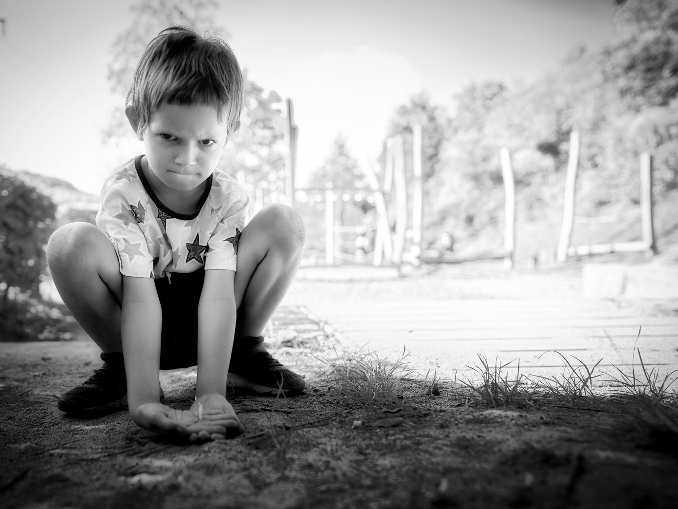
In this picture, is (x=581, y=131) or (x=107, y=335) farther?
(x=581, y=131)

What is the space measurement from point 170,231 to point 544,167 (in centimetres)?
1709

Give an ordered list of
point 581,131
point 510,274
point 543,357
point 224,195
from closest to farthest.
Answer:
point 224,195 < point 543,357 < point 510,274 < point 581,131

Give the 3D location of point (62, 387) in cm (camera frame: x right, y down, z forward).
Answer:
(-100, 48, 171)

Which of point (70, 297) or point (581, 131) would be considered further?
point (581, 131)

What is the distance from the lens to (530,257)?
867cm

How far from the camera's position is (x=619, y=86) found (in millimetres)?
14285

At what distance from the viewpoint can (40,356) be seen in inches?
93.3

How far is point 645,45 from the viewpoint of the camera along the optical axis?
44.6ft

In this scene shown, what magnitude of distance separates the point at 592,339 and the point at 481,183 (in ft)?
55.9

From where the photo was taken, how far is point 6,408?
139 centimetres

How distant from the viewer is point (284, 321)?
2.93m

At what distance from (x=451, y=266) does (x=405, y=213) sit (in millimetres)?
2195

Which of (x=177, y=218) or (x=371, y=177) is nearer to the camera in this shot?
(x=177, y=218)

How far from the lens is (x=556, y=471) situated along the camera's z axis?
2.52ft

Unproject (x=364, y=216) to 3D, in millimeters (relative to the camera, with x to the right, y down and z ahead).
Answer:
(891, -1361, 16955)

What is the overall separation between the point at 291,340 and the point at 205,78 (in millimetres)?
1343

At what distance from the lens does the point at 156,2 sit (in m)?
4.50

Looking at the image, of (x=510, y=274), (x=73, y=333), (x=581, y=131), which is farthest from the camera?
(x=581, y=131)

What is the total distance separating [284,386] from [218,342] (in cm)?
28

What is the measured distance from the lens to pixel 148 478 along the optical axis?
0.84m

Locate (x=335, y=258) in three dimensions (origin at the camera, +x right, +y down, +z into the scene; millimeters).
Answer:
(-76, 73, 9078)

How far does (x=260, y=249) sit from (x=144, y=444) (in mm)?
655
